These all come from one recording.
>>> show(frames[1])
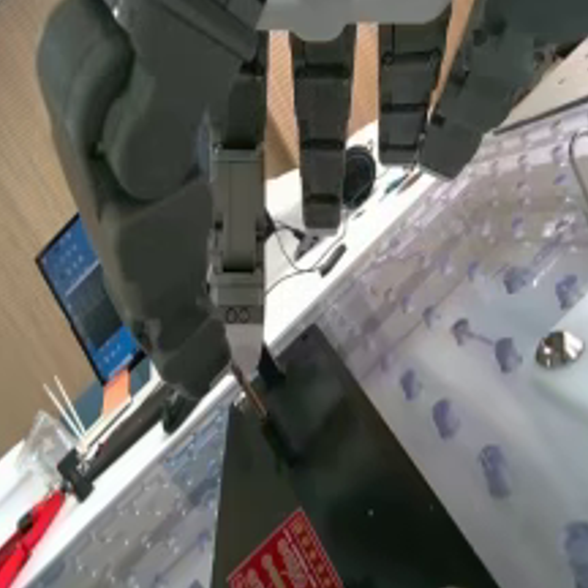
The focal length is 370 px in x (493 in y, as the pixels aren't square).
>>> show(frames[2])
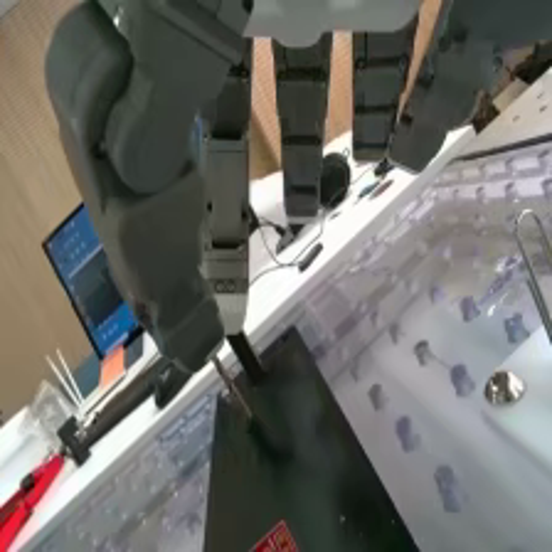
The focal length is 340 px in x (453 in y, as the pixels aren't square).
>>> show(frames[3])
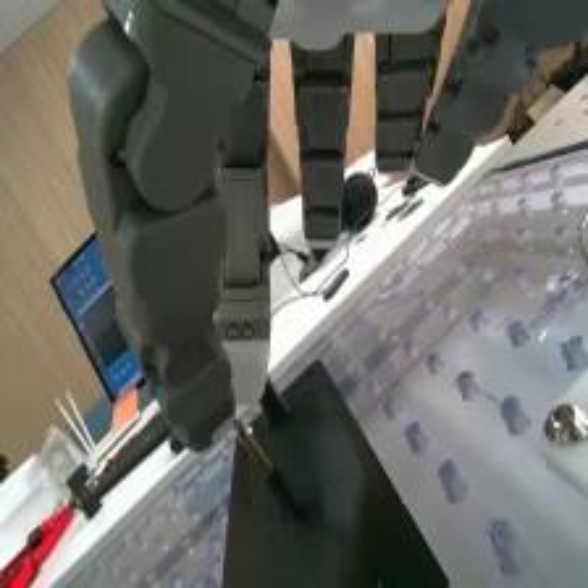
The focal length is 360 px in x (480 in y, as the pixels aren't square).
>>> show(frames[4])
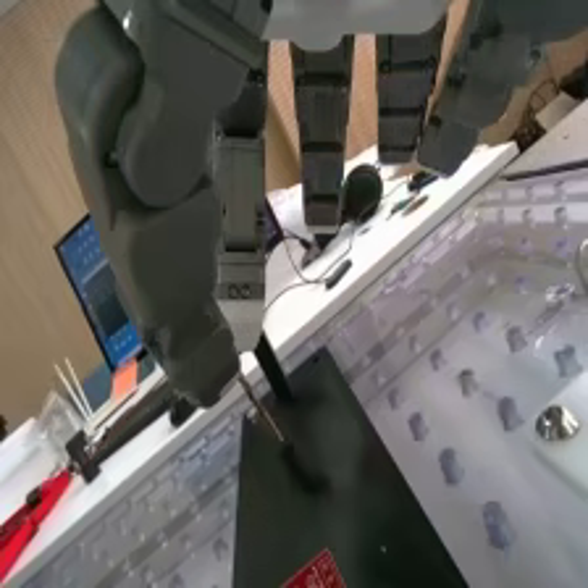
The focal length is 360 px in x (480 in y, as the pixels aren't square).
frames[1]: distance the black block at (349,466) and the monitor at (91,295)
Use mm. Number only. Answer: 986
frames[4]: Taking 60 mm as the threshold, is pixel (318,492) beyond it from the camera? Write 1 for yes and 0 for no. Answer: 1
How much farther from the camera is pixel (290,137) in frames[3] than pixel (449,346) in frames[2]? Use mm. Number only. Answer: 2342
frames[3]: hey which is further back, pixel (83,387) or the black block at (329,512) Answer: pixel (83,387)
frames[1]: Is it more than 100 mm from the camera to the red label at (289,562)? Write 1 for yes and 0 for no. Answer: 0
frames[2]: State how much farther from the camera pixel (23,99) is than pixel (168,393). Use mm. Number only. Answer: 1935
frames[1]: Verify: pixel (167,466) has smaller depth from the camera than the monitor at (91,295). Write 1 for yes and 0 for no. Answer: 1
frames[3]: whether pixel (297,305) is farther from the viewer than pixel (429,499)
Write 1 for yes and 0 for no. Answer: 1
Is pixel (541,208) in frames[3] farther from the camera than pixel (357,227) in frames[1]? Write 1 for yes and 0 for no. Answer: 0
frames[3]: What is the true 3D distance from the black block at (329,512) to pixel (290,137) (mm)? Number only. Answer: 2509
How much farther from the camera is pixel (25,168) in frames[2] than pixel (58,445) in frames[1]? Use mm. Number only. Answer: 1581
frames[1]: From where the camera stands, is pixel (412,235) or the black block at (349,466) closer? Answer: black block at (349,466)
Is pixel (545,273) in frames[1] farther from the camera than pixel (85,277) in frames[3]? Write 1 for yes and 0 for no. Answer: 0
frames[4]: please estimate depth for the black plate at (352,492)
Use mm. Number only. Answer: 127
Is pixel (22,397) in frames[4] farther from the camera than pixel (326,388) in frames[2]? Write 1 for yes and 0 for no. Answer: 1
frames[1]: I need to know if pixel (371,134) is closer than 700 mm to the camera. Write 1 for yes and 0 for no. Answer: 0
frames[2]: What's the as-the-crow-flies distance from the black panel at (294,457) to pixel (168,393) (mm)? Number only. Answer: 512
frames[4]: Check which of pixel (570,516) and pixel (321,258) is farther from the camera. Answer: pixel (321,258)
